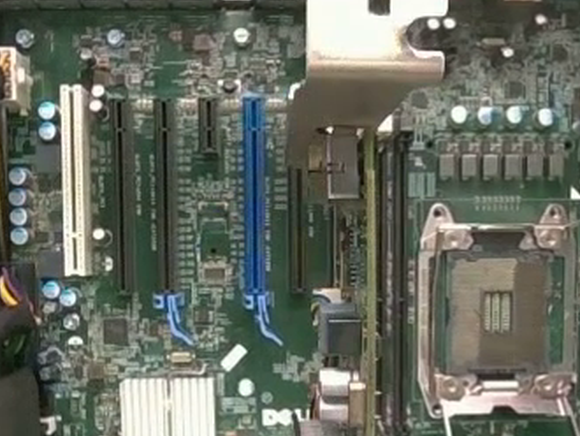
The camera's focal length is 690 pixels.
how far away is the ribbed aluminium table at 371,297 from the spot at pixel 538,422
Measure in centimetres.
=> ribbed aluminium table not found
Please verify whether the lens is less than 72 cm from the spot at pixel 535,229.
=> yes
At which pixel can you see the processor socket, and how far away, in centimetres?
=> 500,310, 32.9 cm
